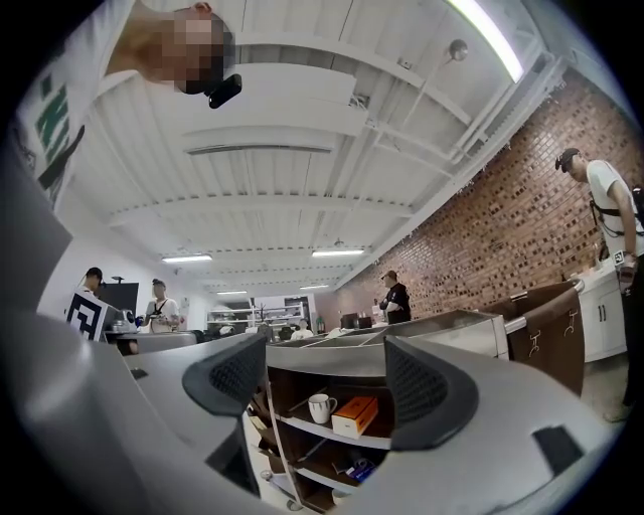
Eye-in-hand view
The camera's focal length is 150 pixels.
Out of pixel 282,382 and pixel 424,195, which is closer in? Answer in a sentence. Depth-wise, of pixel 282,382 and pixel 424,195, the nearer is pixel 282,382.
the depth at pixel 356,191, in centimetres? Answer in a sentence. The z-distance from the camera to pixel 356,191 is 230 centimeters.
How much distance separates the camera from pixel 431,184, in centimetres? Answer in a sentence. The distance from the camera to pixel 431,184 is 224 centimeters.
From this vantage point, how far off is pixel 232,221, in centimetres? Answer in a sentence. The camera is separated from pixel 232,221 by 244 centimeters.
